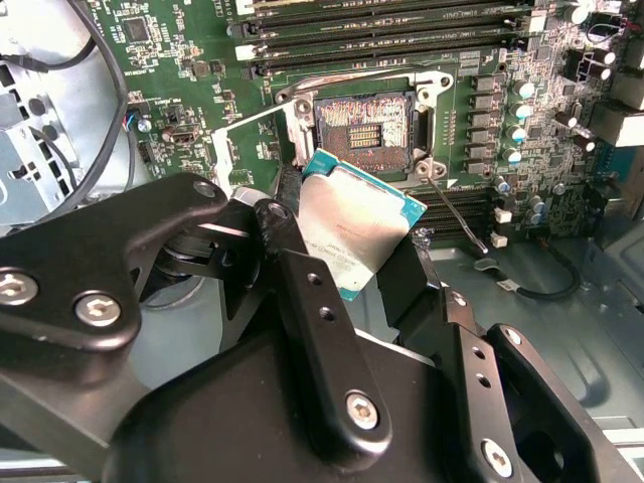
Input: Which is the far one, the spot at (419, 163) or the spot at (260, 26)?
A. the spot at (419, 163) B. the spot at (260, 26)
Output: A.
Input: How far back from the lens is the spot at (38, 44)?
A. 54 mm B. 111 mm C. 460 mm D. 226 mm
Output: D.
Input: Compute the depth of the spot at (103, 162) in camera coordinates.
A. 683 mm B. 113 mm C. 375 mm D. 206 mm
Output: D.
